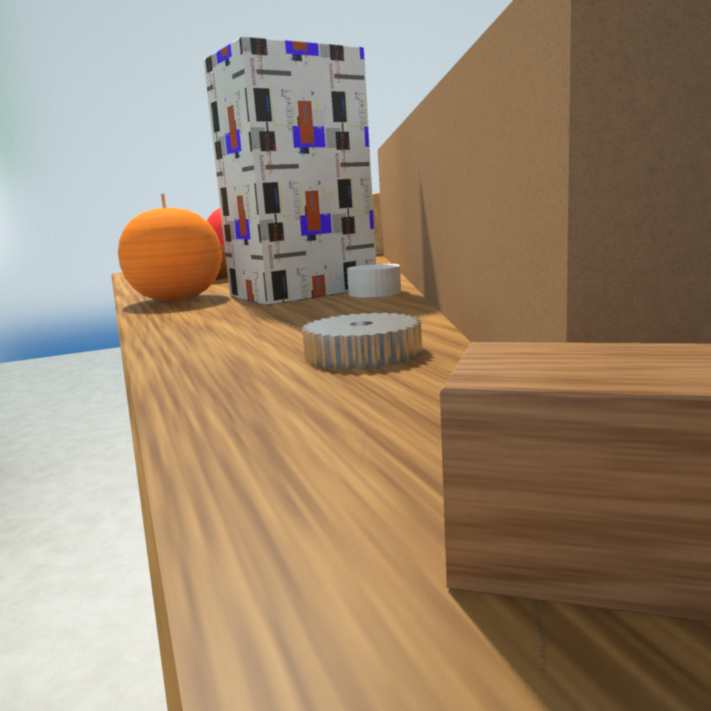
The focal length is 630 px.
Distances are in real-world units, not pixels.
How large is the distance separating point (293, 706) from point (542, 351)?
0.237 ft

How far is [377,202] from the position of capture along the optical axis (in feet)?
2.444

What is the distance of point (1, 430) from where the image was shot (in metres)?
2.958

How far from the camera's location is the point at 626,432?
0.092 meters

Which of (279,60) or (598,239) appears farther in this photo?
(279,60)

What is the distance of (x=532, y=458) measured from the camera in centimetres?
9.7

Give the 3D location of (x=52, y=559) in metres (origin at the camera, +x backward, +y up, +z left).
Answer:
(-1.798, -0.579, 0.857)

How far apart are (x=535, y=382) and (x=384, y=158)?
0.584 meters

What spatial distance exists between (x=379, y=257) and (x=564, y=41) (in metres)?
0.579

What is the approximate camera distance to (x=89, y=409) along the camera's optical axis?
10.449 feet

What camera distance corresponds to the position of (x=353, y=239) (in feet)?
1.512

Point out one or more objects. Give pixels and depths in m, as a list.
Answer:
- cap [374,280]: 0.434 m
- gear [362,340]: 0.250 m

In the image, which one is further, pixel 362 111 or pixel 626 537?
pixel 362 111

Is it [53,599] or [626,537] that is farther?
[53,599]

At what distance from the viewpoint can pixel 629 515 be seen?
9.5cm

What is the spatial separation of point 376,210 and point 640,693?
69.8 centimetres

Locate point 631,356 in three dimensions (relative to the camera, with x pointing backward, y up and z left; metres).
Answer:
(-0.111, 0.000, -0.048)

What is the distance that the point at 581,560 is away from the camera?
0.099 metres
